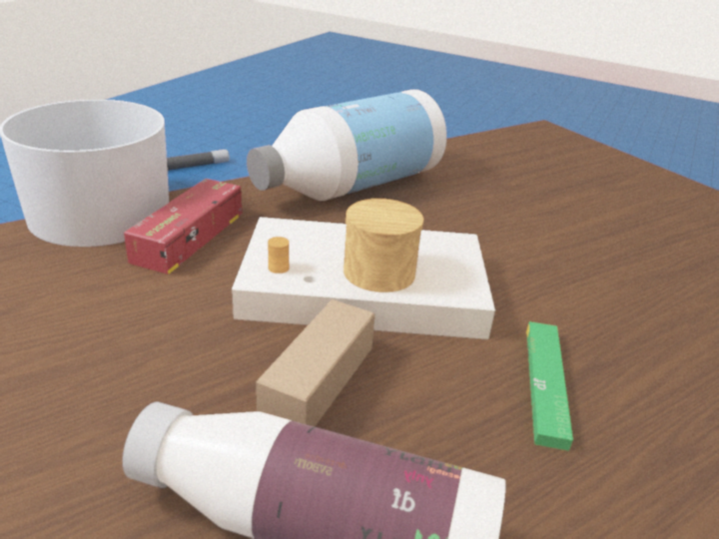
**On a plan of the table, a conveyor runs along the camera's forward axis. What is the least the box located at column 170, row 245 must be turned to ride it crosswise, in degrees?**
70°

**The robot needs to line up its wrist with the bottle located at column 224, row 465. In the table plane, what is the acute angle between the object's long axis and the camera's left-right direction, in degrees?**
17°

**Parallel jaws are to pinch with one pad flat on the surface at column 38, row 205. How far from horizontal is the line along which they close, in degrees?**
3°

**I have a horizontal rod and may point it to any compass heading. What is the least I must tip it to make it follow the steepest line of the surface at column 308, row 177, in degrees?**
79°

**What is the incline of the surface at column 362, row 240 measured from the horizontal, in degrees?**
90°

